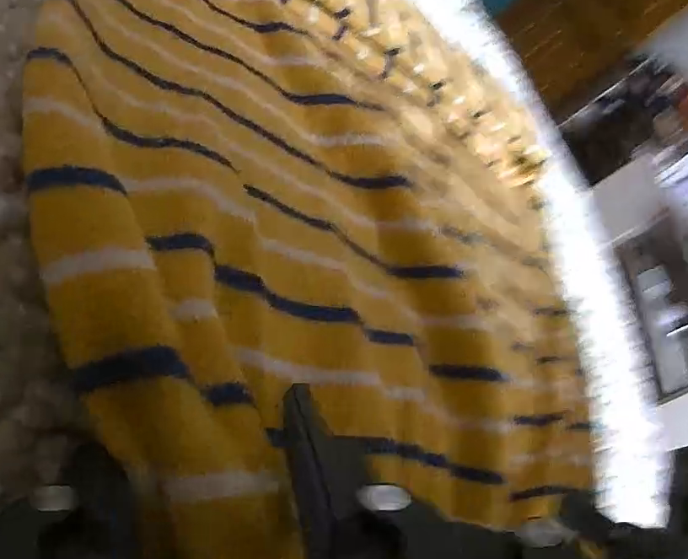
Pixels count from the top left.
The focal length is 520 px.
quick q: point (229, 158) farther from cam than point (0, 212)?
yes
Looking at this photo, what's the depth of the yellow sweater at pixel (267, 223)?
Relative to the camera, the yellow sweater at pixel (267, 223) sits at a depth of 16.6 centimeters.
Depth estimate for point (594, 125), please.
The camera is separated from point (594, 125) by 228.5 centimeters.
